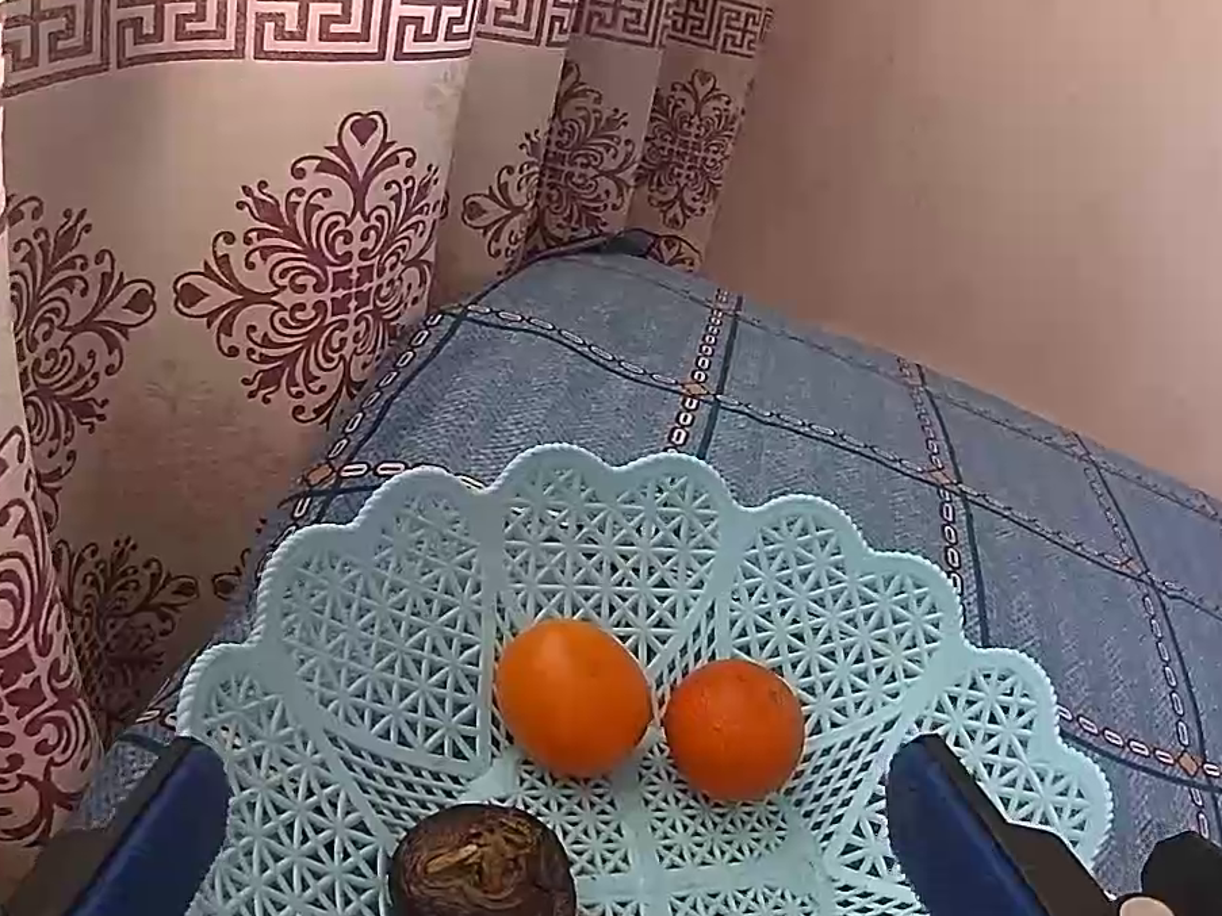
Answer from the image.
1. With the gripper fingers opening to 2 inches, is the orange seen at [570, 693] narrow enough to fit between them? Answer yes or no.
Yes.
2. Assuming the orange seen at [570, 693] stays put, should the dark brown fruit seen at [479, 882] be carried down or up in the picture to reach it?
Up.
